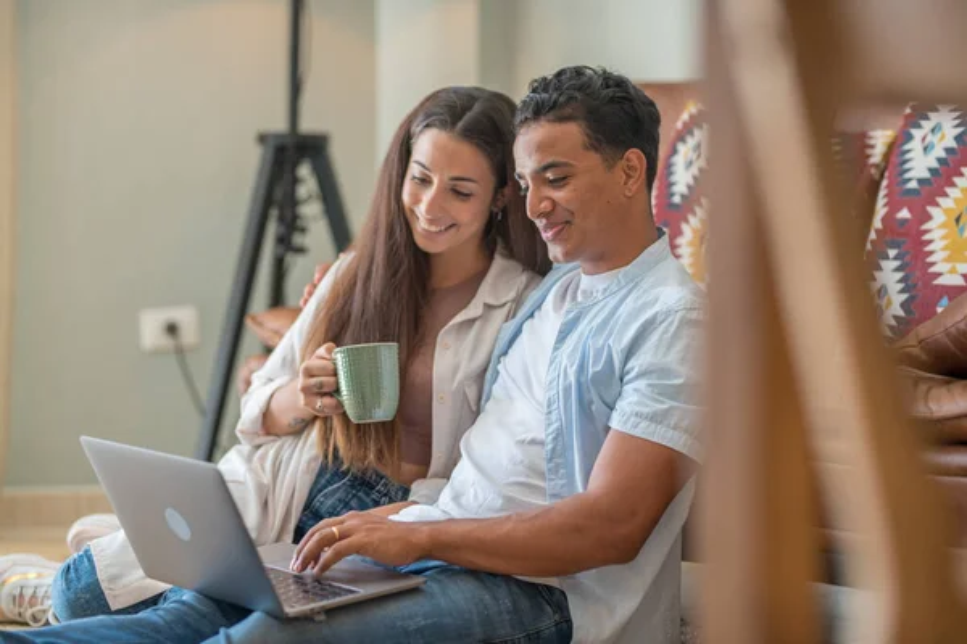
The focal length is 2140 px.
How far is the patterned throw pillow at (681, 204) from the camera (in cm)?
349.0
